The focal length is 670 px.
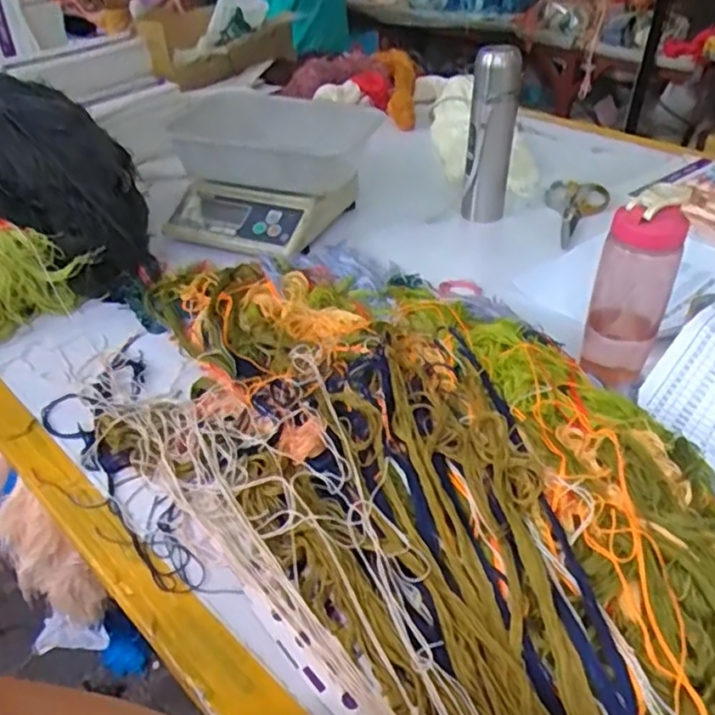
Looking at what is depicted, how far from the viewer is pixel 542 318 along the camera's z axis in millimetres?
702

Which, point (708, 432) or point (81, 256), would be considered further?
point (81, 256)

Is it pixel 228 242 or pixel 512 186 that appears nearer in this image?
pixel 228 242

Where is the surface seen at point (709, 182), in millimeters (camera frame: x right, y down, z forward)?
(564, -280, 1073)

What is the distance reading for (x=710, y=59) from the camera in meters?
2.058

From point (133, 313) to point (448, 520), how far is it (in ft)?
1.491

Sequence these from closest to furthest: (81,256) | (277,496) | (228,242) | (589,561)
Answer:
(589,561), (277,496), (81,256), (228,242)

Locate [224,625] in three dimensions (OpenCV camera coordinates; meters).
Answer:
(-0.093, 0.188, 0.470)

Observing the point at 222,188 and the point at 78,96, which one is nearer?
the point at 222,188

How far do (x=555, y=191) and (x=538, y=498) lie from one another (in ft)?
2.246

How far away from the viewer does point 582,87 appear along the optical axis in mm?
2382

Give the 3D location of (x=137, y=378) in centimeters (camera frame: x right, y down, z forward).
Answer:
(-22.4, 2.1, 68.0)

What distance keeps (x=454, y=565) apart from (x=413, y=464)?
0.084 m

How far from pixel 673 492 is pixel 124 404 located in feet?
1.594

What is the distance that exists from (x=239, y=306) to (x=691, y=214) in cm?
68.1

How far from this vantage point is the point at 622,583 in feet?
1.411

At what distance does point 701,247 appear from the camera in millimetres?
898

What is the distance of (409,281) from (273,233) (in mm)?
198

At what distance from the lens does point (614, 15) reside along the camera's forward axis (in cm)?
221.9

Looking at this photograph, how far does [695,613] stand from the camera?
40.8cm

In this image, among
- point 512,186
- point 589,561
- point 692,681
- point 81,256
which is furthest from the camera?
point 512,186

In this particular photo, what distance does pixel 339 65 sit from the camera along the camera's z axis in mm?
1448

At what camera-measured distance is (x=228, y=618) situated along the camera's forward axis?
1.555ft
